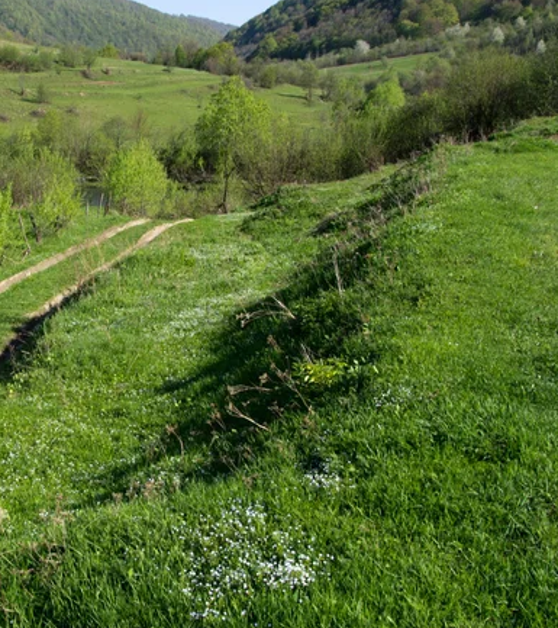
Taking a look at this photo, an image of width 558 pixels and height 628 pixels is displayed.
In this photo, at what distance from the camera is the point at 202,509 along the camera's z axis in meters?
4.88

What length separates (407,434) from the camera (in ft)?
18.3

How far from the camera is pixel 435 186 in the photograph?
1790cm

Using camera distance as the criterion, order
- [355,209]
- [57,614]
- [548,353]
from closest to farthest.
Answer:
[57,614] < [548,353] < [355,209]

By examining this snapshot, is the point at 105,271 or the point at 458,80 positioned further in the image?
the point at 458,80

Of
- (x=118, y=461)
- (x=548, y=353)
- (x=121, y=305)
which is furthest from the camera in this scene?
(x=121, y=305)

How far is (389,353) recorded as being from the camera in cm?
744

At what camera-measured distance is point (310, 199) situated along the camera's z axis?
32.0 metres

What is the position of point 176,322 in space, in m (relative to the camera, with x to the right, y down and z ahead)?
(-2.92, 0.25, 16.14)

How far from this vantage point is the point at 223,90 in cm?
5661

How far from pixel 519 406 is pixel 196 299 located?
13.8 meters

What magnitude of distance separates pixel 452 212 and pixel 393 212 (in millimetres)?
2174

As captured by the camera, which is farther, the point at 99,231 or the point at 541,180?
the point at 99,231

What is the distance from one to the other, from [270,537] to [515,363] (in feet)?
14.3

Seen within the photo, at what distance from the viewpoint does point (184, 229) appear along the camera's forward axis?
103ft

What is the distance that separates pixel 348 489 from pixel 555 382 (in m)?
3.31

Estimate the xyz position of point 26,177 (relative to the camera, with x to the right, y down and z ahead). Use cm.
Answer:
(-2648, -1437, 6057)

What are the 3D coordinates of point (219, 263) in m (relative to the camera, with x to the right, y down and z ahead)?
(-2.43, -2.10, 23.19)

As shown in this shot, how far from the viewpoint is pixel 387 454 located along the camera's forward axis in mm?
5323

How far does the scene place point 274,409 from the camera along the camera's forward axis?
22.8ft

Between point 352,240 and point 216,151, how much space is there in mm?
49424

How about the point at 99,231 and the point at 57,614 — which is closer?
the point at 57,614

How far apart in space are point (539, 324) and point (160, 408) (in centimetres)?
692
